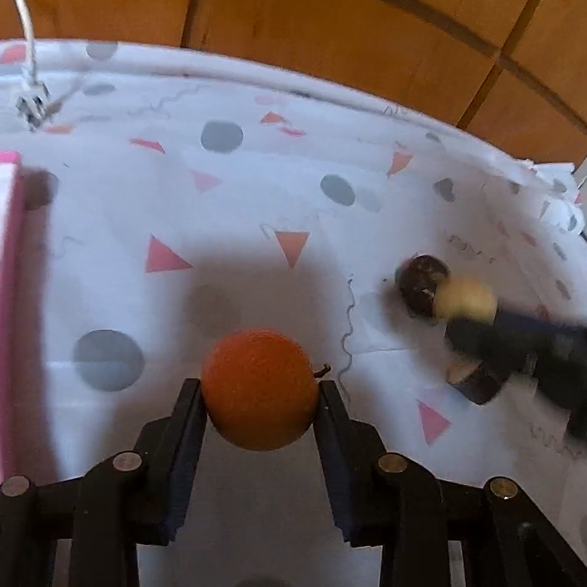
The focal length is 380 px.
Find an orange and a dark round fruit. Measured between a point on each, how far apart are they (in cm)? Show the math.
Orange: pixel (259, 384), depth ≈ 10.5 cm
Dark round fruit: pixel (423, 272), depth ≈ 23.0 cm
Offset across the image ≈ 11.3 cm
Depth offset = 23.0 − 10.5 = 12.5 cm
Total distance = √(offset across the image² + depth offset²) = √(11.3² + 12.5²) = 16.9 cm
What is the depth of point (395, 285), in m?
0.245
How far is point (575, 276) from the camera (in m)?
0.380
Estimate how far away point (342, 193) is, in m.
0.290
